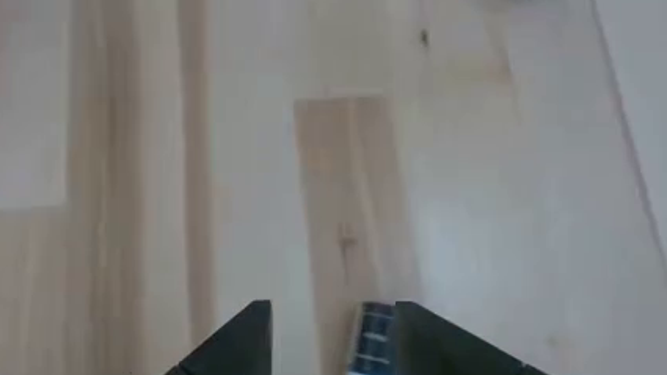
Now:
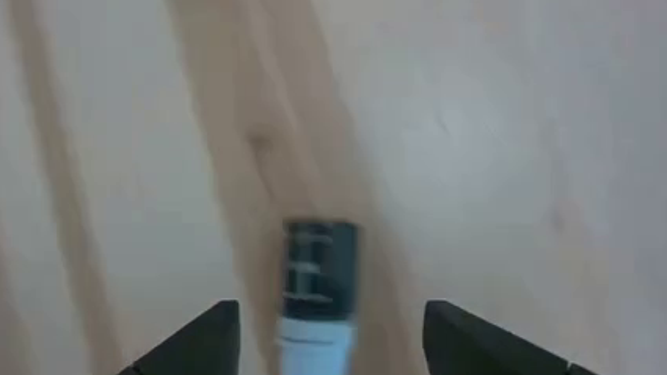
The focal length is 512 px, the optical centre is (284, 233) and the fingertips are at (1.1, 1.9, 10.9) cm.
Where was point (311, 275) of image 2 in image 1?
[377, 342]
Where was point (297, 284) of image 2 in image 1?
[367, 349]
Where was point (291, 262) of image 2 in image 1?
[364, 333]
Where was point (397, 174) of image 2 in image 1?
[442, 283]
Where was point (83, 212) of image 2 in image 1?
[210, 264]
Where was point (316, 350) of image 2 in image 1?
out of view
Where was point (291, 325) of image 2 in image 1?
out of view
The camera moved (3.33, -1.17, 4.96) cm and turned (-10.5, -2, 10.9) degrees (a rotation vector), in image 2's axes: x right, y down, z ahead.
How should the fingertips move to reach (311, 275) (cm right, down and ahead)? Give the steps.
Match in image 1: (377, 342)
Lens distortion: small
Corrected for the turn = (377, 342) rotated by (10.5, 2, -10.9) degrees = (404, 227)
Parallax in x = 404 − 311 = 93 px
Pixels from centre = 404 − 284 = 120 px
Depth = (focal length × move right − pixels from centre × move ahead) / parallax = (512 × 3.33 − 120 × 4.96) / 93 = (1704.96 − 595.2) / 93 = 1109.76 / 93 = 11.9 cm
Right of the camera = (x − centre x) × depth / focal length = (311 − 284) × 11.9 / 512 = 0.6 cm
Down from the camera = (y − centre y) × depth / focal length = (275 − 233) × 11.9 / 512 = 1.0 cm
From the fingertips = (right, down, depth) − fingertips = (0.6, 1.0, 11.9) − (1.1, 1.9, 10.9) = (-0.5, -0.9, 1.0) cm
Is that point where the fingertips would close? maybe
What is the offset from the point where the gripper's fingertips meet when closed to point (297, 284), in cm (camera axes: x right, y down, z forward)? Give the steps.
Match in image 1: (367, 349)
Lens distortion: small
Corrected for the turn = (367, 349) rotated by (10.5, 2, -10.9) degrees = (395, 235)
Parallax in x = 395 − 297 = 98 px
Pixels from centre = 395 − 284 = 111 px
Depth = (focal length × move right − pixels from centre × move ahead) / parallax = (512 × 3.33 − 111 × 4.96) / 98 = (1704.96 − 550.56) / 98 = 1154.4 / 98 = 11.8 cm
Right of the camera = (x − centre x) × depth / focal length = (297 − 284) × 11.8 / 512 = 0.3 cm
Down from the camera = (y − centre y) × depth / focal length = (284 − 233) × 11.8 / 512 = 1.2 cm
From the fingertips = (right, down, depth) − fingertips = (0.3, 1.2, 11.8) − (1.1, 1.9, 10.9) = (-0.8, -0.7, 0.9) cm
Is that point where the fingertips would close? maybe
